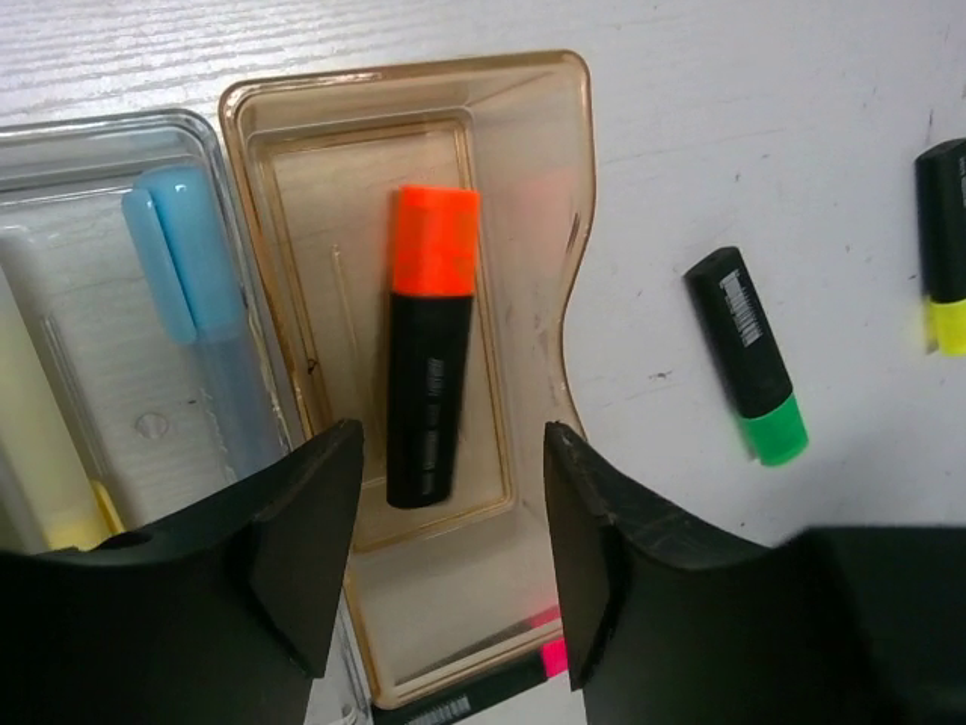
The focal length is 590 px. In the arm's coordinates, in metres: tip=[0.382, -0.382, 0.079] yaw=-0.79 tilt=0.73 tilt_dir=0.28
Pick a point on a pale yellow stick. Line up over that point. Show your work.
Pale yellow stick: pixel (55, 468)
Going straight down, the gripper lands at: (407, 394)
Offset right in the image ≈ -0.096 m
Offset up in the image ≈ -0.012 m
Image right, in the arm's axes = (cos(yaw), sin(yaw)) = (cos(-0.79), sin(-0.79)) = (0.704, -0.710)
Image up, in the arm's axes = (-sin(yaw), cos(yaw)) = (0.710, 0.704)
Move = offset right × image right + offset up × image up = -0.096 × (0.704, -0.710) + (-0.012) × (0.710, 0.704) = (-0.076, 0.060) m
Goal = tip + move = (0.382, -0.382) + (-0.076, 0.060) = (0.306, -0.322) m
Distance to move = √((-0.076)² + 0.060²) = 0.097 m
Lined up to begin with (within 0.02 m)? 0.097 ≥ 0.02, so no
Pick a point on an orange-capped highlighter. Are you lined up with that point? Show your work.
Orange-capped highlighter: pixel (427, 348)
Going straight down, the gripper lands at: (407, 394)
Offset right in the image ≈ 0.006 m
Offset up in the image ≈ 0.015 m
Image right, in the arm's axes = (cos(yaw), sin(yaw)) = (cos(-0.79), sin(-0.79)) = (0.704, -0.710)
Image up, in the arm's axes = (-sin(yaw), cos(yaw)) = (0.710, 0.704)
Move = offset right × image right + offset up × image up = 0.006 × (0.704, -0.710) + 0.015 × (0.710, 0.704) = (0.015, 0.006) m
Goal = tip + move = (0.382, -0.382) + (0.015, 0.006) = (0.397, -0.376) m
Distance to move = √(0.015² + 0.006²) = 0.016 m
Lined up (within 0.02 m)? 0.016 < 0.02, so yes
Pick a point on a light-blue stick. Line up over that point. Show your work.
Light-blue stick: pixel (180, 249)
Going straight down, the gripper lands at: (407, 394)
Offset right in the image ≈ -0.058 m
Offset up in the image ≈ 0.045 m
Image right, in the arm's axes = (cos(yaw), sin(yaw)) = (cos(-0.79), sin(-0.79)) = (0.704, -0.710)
Image up, in the arm's axes = (-sin(yaw), cos(yaw)) = (0.710, 0.704)
Move = offset right × image right + offset up × image up = -0.058 × (0.704, -0.710) + 0.045 × (0.710, 0.704) = (-0.009, 0.073) m
Goal = tip + move = (0.382, -0.382) + (-0.009, 0.073) = (0.373, -0.309) m
Distance to move = √((-0.009)² + 0.073²) = 0.074 m
Lined up to begin with (within 0.02 m)? 0.074 ≥ 0.02, so no
